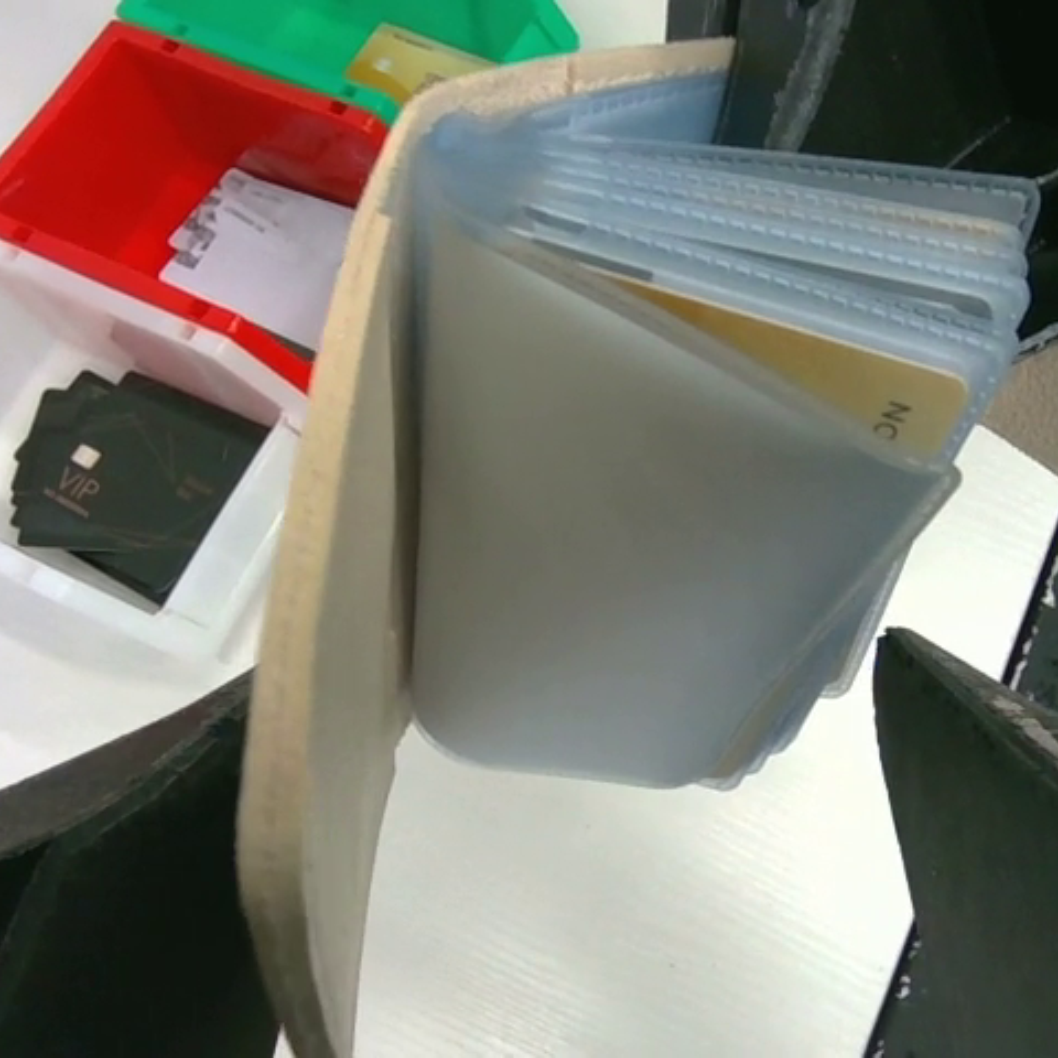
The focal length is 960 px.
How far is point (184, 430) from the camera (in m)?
0.432
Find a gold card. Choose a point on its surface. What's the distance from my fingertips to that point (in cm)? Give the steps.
Where the fingertips would meet: pixel (609, 651), depth ~ 14.9 cm
Gold card: pixel (900, 397), depth ~ 10.0 cm
Ahead = object depth - fingertip depth = 10.0 - 14.9 = -4.9 cm
Right of the fingertips ~ 3.1 cm
Down from the fingertips ~ -3.3 cm
Distance = sqrt(ahead**2 + right**2 + down**2) = sqrt((-4.9)**2 + 3.1**2 + (-3.3)**2) = 6.7 cm
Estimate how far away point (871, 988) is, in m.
0.377
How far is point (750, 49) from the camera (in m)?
0.107
